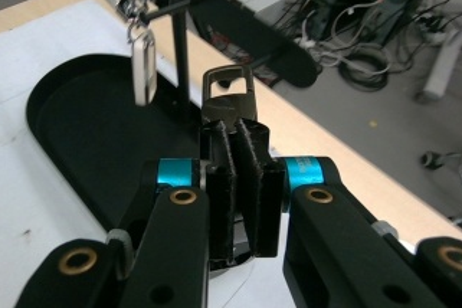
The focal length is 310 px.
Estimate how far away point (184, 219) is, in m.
0.06
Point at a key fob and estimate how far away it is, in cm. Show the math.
Pixel: (141, 46)
Edges: (142, 32), (145, 104)
Size in pixels = √((145 − 142)² + (104 − 32)²) = 72 px
Actual size ≈ 6.5 cm
Depth = focal length × actual size / size in pixels = 310 × 6.5 / 72 = 28.0 cm
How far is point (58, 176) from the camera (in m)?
0.32
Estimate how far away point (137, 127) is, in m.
0.36
